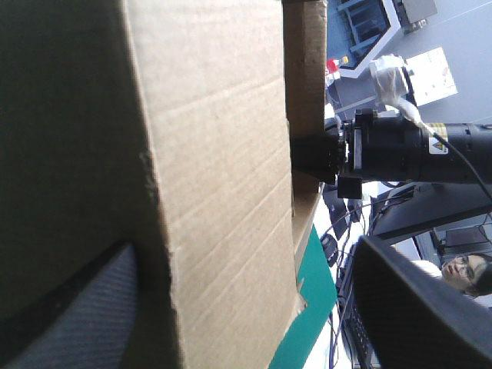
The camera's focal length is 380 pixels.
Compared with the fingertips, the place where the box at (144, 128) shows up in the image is higher.
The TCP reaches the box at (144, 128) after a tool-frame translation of 3 cm to the left, 4 cm up and 0 cm forward.
